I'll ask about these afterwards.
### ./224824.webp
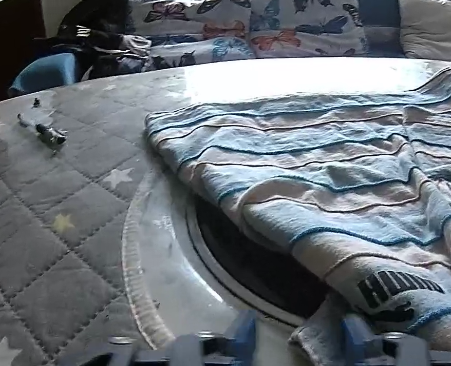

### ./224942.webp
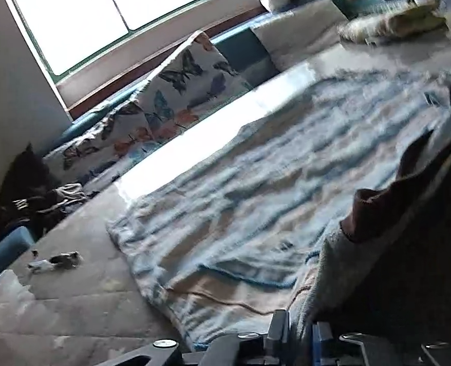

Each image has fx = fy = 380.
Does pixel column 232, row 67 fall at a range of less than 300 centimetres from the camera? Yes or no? Yes
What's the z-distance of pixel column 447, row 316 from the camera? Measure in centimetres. 15.7
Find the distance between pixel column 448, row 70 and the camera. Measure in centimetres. 41.5
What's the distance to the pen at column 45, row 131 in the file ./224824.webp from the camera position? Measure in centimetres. 36.4
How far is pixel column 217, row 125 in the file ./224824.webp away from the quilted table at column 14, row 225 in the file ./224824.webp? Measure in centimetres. 18.8
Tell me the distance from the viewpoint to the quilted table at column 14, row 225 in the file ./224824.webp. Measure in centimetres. 25.0
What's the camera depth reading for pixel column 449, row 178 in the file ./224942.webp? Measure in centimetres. 23.6
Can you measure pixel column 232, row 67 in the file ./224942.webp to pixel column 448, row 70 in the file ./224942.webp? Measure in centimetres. 186.5
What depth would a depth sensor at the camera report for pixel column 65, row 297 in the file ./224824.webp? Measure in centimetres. 19.1
